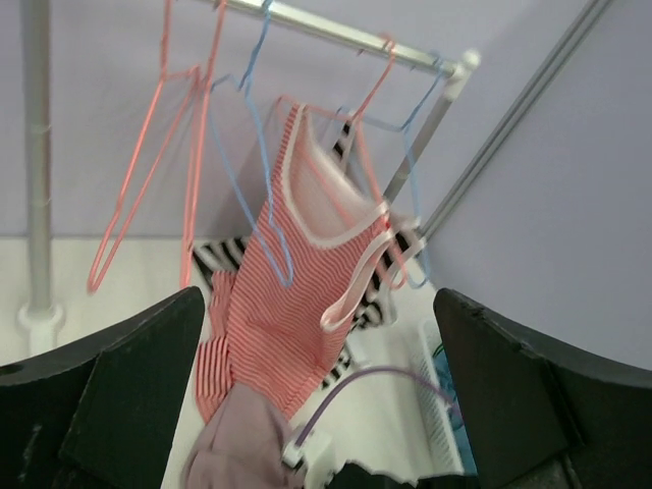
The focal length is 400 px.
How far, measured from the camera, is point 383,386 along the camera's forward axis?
77.3cm

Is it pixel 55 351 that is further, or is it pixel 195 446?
pixel 195 446

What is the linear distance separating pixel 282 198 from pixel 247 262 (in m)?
0.14

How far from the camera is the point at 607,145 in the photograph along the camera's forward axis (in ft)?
2.55

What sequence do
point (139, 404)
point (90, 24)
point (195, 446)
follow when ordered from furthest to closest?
point (195, 446) → point (90, 24) → point (139, 404)

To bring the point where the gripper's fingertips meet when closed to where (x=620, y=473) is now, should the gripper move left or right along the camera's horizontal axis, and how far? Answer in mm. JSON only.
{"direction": "right", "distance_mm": 49}

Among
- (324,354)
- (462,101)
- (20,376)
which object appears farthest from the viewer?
(462,101)

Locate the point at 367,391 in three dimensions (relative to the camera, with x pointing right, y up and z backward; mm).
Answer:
(75, -272, -751)

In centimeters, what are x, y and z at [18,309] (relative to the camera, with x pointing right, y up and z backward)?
(-47.8, -9.5, -60.8)

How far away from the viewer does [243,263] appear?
2.324ft

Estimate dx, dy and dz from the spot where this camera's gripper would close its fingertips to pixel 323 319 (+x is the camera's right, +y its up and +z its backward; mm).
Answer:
(-4, -80, -408)

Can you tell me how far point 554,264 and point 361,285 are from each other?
564 mm

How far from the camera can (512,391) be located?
92mm

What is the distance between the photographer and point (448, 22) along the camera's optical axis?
698 mm

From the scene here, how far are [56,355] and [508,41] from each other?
0.92 metres

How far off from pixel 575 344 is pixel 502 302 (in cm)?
18.5

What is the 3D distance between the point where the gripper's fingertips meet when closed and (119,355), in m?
0.07

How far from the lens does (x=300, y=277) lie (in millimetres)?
628

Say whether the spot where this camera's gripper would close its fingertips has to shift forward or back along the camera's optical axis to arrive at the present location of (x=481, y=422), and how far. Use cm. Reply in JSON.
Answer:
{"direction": "back", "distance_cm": 3.8}

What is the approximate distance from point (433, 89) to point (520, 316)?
1.844 ft

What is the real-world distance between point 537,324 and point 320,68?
729mm

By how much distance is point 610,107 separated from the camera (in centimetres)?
77.3

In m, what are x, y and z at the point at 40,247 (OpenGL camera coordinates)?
(-0.364, 0.001, -0.497)

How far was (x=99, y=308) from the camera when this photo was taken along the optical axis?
66.2 cm

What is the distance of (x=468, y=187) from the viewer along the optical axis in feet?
3.47

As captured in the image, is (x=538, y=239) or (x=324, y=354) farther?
(x=538, y=239)

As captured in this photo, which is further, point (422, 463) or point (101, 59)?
point (422, 463)
